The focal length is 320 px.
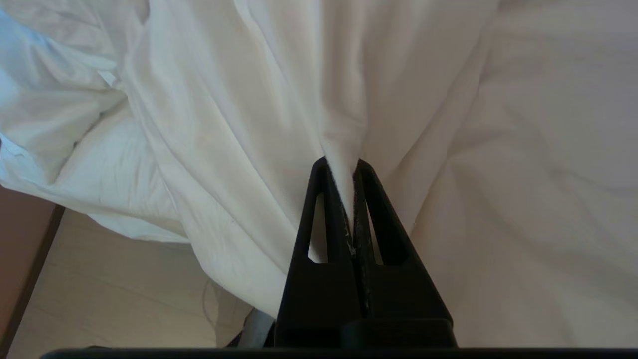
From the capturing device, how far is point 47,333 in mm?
1509

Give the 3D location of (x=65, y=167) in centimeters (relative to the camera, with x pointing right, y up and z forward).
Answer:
(-56.5, 3.0, 70.9)

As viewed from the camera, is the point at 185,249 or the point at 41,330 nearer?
the point at 185,249

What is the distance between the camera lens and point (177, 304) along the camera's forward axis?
47.87 inches

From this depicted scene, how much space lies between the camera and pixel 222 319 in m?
1.116

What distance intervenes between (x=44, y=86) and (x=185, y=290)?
858 millimetres

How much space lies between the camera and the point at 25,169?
0.804 metres

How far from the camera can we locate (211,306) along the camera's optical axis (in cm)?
114.7

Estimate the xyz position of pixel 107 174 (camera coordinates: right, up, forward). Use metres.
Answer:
(-0.422, 0.013, 0.638)

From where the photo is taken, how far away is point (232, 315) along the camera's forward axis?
3.614ft

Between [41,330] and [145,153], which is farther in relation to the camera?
[41,330]

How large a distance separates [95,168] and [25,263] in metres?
1.420

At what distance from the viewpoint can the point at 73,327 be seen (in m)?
1.441

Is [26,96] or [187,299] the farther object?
[187,299]

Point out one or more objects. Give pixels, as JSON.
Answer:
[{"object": "cloth", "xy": [341, 149]}]

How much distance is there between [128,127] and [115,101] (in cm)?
6.5

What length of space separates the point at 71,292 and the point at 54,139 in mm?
1219

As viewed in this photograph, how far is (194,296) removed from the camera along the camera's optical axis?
118.9 centimetres
